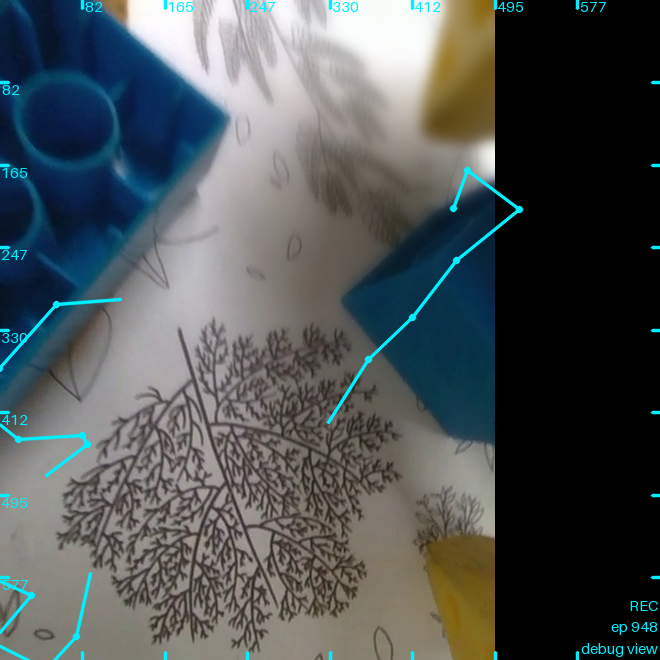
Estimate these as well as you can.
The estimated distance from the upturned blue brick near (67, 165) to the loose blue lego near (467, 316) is 6 centimeters.
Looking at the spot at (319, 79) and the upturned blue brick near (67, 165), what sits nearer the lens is the upturned blue brick near (67, 165).
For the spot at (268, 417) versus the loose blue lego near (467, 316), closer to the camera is the loose blue lego near (467, 316).
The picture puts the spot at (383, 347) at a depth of 10 centimeters.
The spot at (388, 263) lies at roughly 10 centimeters from the camera.
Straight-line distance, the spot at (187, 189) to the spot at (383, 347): 5 centimeters.
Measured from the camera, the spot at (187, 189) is 8 centimeters away.
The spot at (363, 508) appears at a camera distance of 9 centimeters.
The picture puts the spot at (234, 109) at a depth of 10 centimeters.
